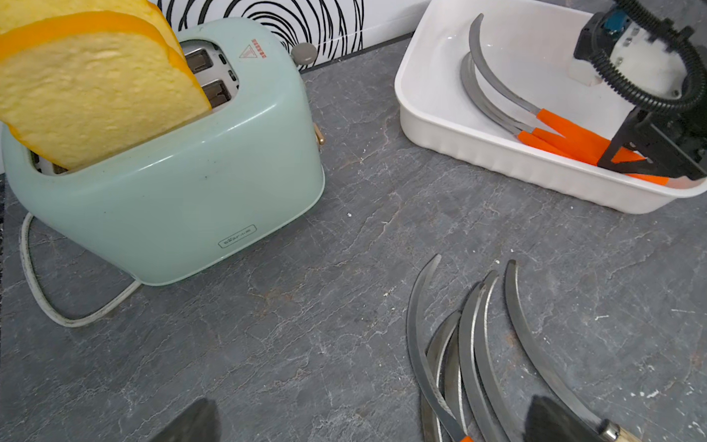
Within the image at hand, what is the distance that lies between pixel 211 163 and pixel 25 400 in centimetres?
29.1

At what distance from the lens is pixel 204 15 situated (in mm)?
443

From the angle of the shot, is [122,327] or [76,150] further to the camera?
[122,327]

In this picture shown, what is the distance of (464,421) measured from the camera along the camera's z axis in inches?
11.73

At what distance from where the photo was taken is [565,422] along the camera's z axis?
7.8cm

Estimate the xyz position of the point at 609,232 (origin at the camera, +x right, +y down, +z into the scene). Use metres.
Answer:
(0.301, 0.012, 0.376)

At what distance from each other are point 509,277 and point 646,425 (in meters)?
0.17

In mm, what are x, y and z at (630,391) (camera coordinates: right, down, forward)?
(266, 153, 306)

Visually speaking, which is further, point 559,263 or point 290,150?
point 559,263

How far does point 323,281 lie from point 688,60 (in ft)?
1.20

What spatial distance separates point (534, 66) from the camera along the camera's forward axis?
48.8 centimetres

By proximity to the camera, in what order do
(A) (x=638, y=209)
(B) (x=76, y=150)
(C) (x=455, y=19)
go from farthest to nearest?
(C) (x=455, y=19)
(A) (x=638, y=209)
(B) (x=76, y=150)

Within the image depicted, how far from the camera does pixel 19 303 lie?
14.75 inches

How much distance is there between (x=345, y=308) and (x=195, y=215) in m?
0.17

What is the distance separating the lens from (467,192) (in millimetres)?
407

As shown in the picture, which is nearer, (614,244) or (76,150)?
(76,150)

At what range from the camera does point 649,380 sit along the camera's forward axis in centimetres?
30.9

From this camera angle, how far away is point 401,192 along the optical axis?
412 mm

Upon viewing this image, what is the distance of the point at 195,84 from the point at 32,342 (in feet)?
1.03

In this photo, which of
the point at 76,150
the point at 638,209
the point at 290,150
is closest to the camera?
the point at 76,150

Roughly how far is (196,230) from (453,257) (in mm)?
264

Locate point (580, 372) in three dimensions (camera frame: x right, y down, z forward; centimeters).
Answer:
(22.3, 13.9, 31.6)

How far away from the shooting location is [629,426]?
0.29 m
